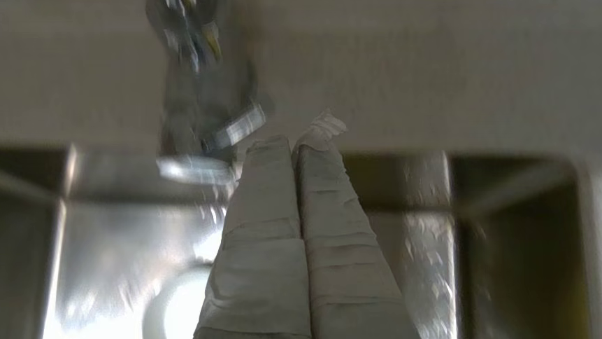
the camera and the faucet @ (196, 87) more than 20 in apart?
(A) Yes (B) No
(B) No
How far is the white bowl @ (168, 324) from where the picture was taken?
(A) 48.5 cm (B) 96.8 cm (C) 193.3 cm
(A) 48.5 cm
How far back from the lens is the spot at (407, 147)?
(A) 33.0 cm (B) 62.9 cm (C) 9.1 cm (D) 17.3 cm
(A) 33.0 cm
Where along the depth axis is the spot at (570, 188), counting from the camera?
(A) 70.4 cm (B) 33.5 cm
(B) 33.5 cm
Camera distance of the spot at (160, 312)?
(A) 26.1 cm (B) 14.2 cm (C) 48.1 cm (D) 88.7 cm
(C) 48.1 cm
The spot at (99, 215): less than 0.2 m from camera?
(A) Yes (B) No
(B) No
